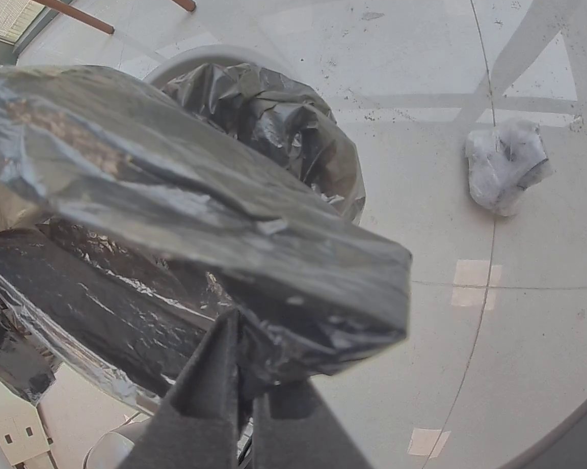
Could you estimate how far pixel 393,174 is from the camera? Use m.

It's roughly 0.352 metres from the lens.

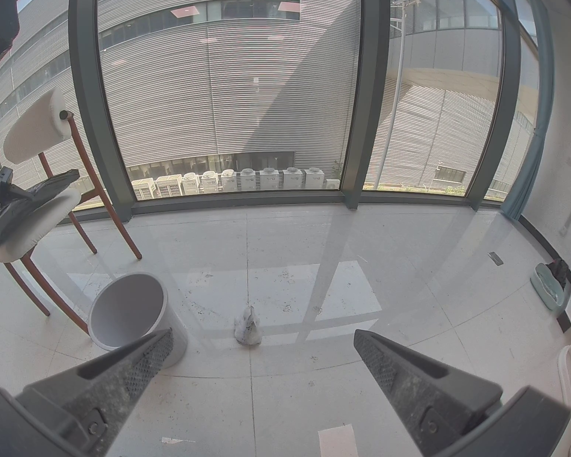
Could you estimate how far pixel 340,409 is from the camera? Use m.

It's roughly 0.390 metres from the lens.

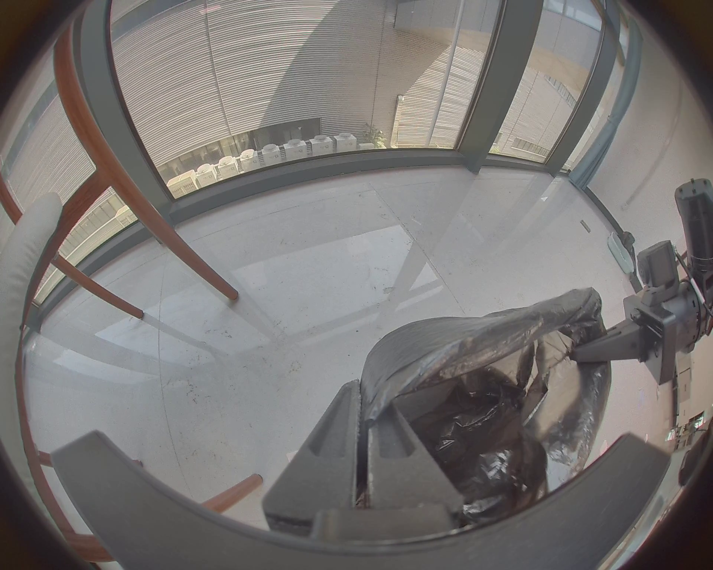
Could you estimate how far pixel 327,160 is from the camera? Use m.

It's roughly 0.702 metres from the lens.

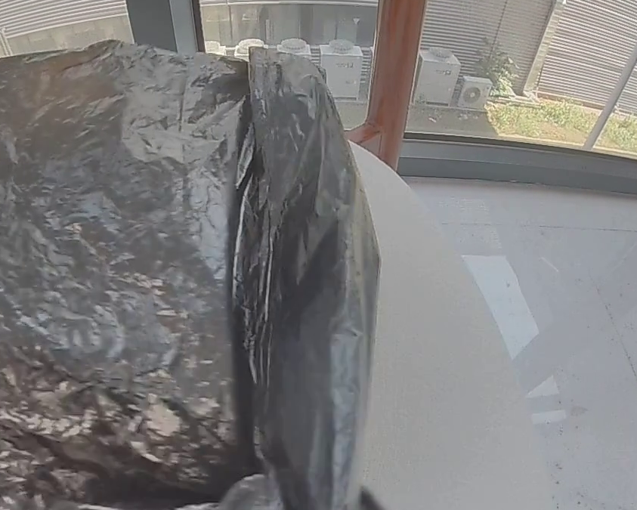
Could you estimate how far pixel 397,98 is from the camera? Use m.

It's roughly 0.238 metres from the lens.

